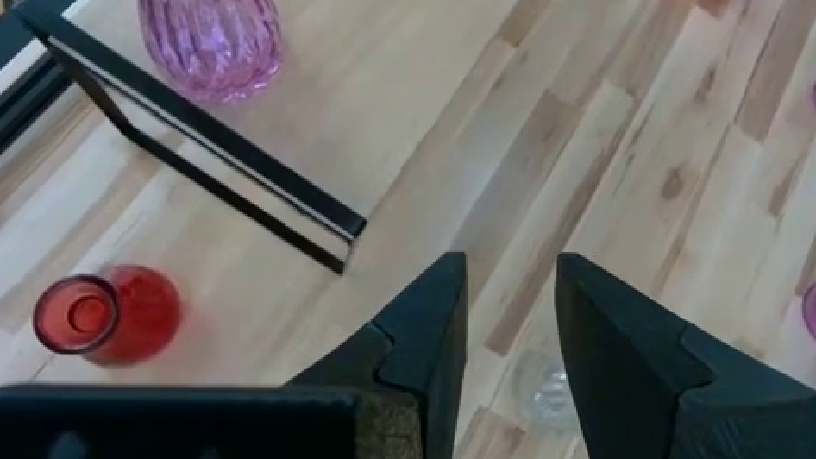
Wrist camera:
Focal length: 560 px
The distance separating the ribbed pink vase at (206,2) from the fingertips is 8.4 inches.
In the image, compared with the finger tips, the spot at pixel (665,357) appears lower.
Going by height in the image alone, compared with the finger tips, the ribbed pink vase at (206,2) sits higher.
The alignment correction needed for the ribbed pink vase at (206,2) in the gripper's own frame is 5.1 inches to the left and 1.8 inches up.
